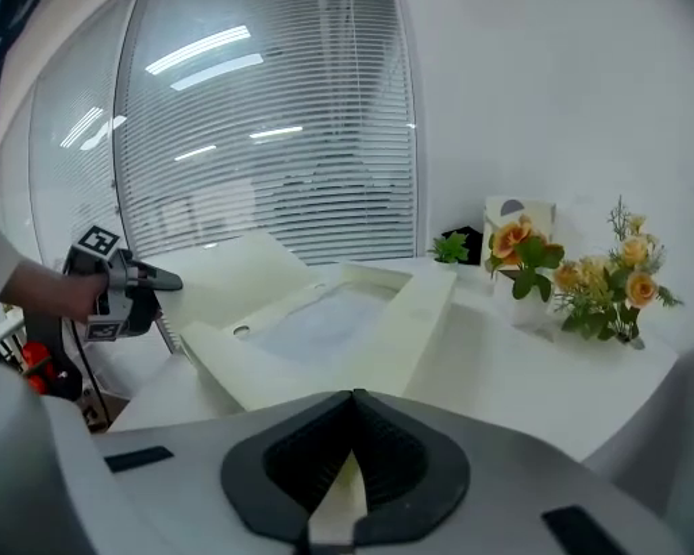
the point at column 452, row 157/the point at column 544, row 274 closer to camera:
the point at column 544, row 274
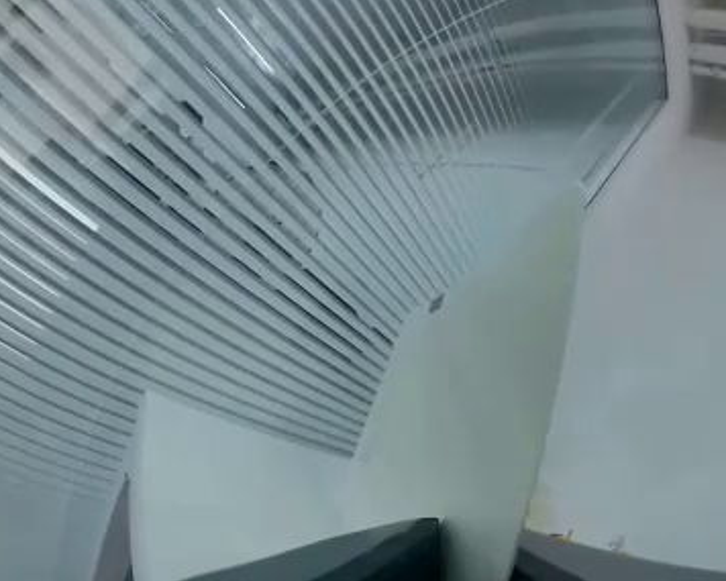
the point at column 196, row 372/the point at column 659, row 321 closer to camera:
the point at column 196, row 372
